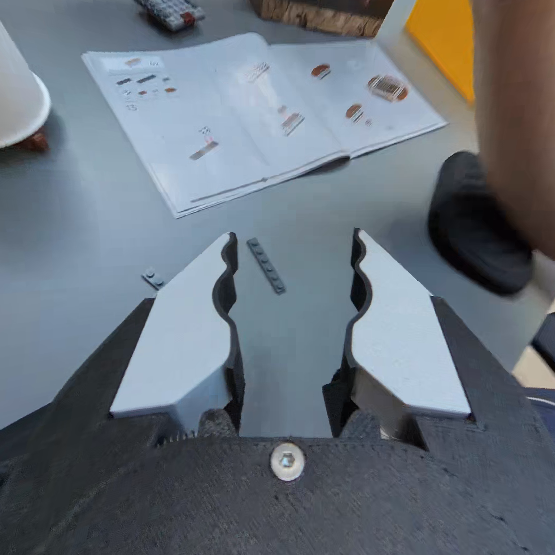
camera to pixel (173, 101) longer than camera to pixel (11, 56)?
=> Yep.
camera to pixel (508, 469) longer than camera to pixel (25, 372)?
=> Nope.
camera to pixel (525, 279) longer than camera to pixel (194, 309)?
=> Yep.
What distance separates pixel (366, 456) from the camera? (Unit: centimeters)
=> 5.2
